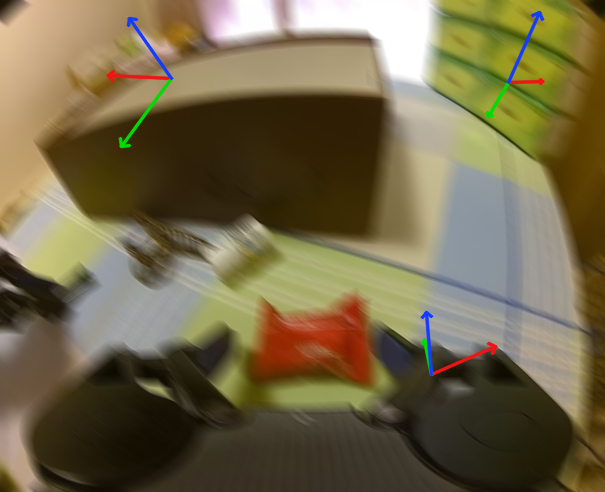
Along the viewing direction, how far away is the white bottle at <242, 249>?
It's 190mm away.
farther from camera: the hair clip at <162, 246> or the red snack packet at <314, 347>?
It would be the hair clip.
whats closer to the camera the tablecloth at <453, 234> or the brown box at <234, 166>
The brown box, by the look of it.
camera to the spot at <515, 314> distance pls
158mm, roughly.
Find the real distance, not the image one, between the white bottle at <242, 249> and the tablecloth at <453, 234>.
It comes to 167mm.
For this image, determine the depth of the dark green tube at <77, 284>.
Around 202mm.
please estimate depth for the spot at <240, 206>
Close to 208mm.
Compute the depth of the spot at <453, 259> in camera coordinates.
194mm, roughly.
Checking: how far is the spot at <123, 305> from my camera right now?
Depth: 199mm.
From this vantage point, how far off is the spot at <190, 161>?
178mm.
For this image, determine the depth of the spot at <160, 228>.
About 210mm.
